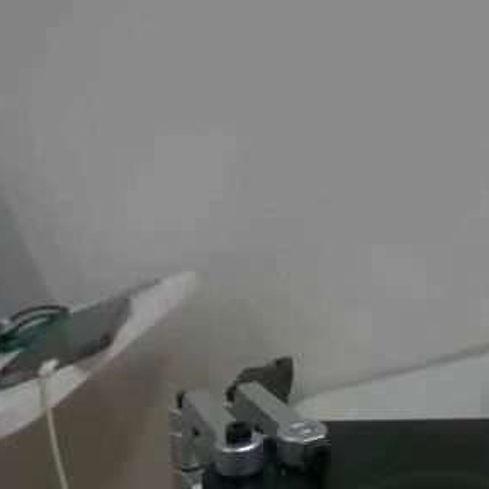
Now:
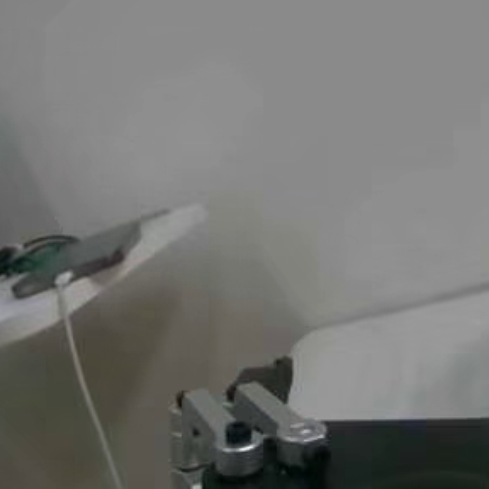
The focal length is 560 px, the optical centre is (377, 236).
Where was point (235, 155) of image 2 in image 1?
[228, 220]
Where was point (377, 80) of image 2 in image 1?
[369, 144]
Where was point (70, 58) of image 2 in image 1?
[63, 127]
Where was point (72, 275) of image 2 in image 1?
[56, 364]
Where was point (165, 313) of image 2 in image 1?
[157, 380]
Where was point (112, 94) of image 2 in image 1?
[105, 162]
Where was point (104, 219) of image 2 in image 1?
[95, 286]
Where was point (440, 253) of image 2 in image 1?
[437, 315]
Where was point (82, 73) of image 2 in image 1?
[74, 142]
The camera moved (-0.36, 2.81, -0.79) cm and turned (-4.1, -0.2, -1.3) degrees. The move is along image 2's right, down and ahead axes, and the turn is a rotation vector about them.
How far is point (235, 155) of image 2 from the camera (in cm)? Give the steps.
Match in image 1: (228, 220)
Lens distortion: small
Corrected for the turn = (228, 220) rotated by (4.1, 0.2, 1.3) degrees = (230, 176)
Disparity in y = 176 - 155 = 21 px
Pixels from centre = 176 - 236 = -60 px
Depth = (focal length * move down - pixels from centre * move ahead) / disparity = (560 * 2.81 - (-60) * (-0.79)) / 21 = (1573.6 - 47.4) / 21 = 1526.2 / 21 = 72.7 cm
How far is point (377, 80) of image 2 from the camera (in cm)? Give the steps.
Match in image 1: (369, 144)
Lens distortion: small
Corrected for the turn = (369, 144) rotated by (4.1, 0.2, 1.3) degrees = (373, 102)
Disparity in y = 102 - 80 = 22 px
Pixels from centre = 102 - 236 = -134 px
Depth = (focal length * move down - pixels from centre * move ahead) / disparity = (560 * 2.81 - (-134) * (-0.79)) / 22 = (1573.6 - 105.86) / 22 = 1467.74 / 22 = 66.7 cm
